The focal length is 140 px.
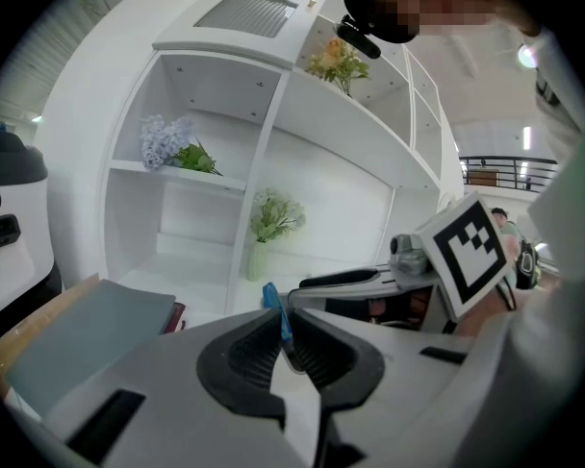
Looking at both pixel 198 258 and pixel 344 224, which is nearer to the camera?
pixel 198 258

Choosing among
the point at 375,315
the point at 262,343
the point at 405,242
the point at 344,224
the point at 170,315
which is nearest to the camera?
the point at 262,343

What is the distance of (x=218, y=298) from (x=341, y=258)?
0.52 metres

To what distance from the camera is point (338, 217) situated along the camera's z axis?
23.20 inches

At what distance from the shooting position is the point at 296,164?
48.7 cm

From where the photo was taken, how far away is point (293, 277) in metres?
0.53

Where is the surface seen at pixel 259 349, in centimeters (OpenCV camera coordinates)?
(-1.9, 6.8, 7.1)

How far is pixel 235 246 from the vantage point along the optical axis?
0.770 feet

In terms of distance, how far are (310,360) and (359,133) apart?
493 millimetres

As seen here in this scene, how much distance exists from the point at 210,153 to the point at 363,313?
1.722 feet

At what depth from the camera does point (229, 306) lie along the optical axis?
25.1 centimetres

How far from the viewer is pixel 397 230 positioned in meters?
0.63

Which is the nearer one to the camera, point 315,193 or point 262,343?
point 262,343

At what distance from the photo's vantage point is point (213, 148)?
0.38 meters

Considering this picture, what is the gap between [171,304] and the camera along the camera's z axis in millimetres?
164

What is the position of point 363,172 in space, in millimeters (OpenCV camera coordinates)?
(316, -276, 589)

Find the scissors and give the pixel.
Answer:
(271, 299)

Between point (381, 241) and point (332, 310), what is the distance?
2.426ft
